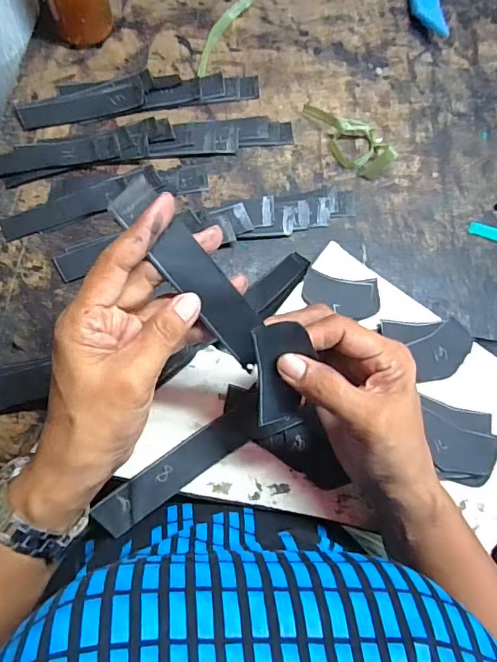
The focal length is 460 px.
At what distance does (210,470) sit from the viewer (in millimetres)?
343

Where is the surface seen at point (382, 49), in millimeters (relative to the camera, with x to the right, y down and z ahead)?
(145, -305, 484)

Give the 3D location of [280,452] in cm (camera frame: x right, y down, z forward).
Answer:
(2.2, 8.8, 34.9)

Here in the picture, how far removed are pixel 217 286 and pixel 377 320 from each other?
174 millimetres

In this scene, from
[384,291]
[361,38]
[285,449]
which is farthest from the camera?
[361,38]

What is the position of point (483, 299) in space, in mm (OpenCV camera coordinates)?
(207, -29, 423)

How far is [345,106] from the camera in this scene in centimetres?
46.3

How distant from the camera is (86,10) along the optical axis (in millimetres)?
416

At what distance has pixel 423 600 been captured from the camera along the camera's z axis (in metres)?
0.23

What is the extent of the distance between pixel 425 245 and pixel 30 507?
0.38 meters

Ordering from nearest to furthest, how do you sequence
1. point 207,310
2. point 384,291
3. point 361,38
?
1. point 207,310
2. point 384,291
3. point 361,38

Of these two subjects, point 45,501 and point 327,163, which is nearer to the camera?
point 45,501

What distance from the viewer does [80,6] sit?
40.9 centimetres

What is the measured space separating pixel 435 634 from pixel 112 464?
0.535 ft

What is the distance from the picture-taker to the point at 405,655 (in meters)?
0.21

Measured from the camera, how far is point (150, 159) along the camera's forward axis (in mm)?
424

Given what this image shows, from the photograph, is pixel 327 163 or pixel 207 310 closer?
pixel 207 310

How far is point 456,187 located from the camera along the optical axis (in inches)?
17.68

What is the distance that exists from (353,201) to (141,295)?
0.26 metres

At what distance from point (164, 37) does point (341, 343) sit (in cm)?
40.6

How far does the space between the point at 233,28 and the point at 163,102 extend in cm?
13.1

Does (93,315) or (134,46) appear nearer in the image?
(93,315)

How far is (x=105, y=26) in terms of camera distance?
17.38 inches
